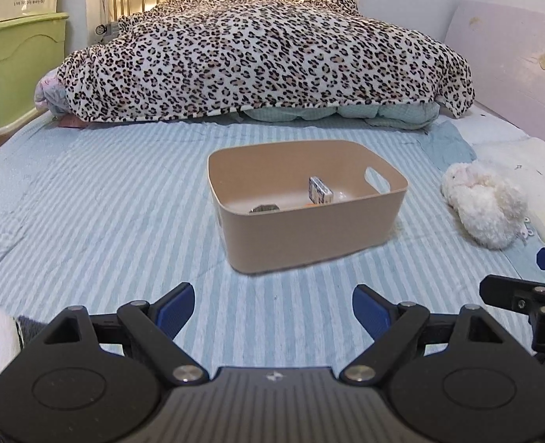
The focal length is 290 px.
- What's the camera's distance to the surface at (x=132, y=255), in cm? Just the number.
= 41.4
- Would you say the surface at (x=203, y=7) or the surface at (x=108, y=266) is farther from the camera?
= surface at (x=203, y=7)
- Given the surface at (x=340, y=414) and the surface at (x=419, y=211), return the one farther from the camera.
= surface at (x=419, y=211)
